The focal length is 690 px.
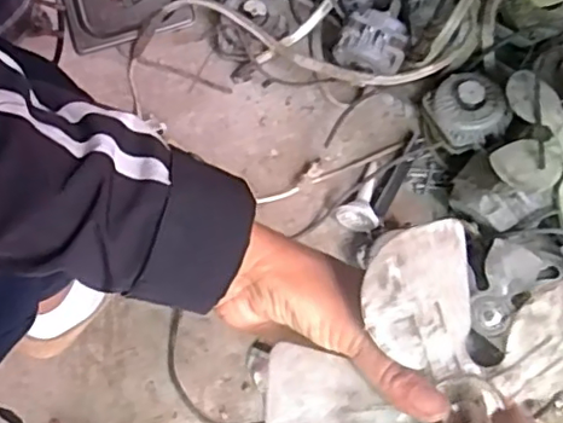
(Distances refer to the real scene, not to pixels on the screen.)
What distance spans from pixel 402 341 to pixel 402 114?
1.892ft

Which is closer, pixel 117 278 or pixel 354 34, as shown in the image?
pixel 117 278

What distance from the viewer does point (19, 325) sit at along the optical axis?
433mm

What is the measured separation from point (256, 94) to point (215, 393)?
36.6 cm

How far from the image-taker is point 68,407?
0.767 meters

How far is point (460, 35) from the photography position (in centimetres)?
80.2

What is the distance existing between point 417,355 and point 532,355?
58mm

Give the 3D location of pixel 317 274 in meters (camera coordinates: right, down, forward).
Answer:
(0.018, 0.032, 0.355)

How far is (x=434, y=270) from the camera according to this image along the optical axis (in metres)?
0.352

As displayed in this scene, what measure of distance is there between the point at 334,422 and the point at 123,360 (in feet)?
1.612

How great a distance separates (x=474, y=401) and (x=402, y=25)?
21.58 inches

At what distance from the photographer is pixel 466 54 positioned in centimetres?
84.5

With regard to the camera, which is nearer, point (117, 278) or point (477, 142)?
point (117, 278)

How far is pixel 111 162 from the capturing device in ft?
1.095

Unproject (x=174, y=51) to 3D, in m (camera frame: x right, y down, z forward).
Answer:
(-0.137, -0.204, 0.864)

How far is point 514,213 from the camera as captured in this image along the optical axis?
30.55 inches

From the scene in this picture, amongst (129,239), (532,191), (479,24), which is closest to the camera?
(129,239)

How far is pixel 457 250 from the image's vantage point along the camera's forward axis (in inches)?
14.30

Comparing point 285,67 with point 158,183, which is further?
point 285,67

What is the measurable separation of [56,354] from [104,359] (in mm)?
55

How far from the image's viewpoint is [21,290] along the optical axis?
411 millimetres

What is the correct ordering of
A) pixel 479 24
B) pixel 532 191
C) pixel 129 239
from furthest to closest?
pixel 479 24
pixel 532 191
pixel 129 239

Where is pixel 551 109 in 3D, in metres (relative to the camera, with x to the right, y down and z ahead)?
(0.292, -0.112, 0.775)
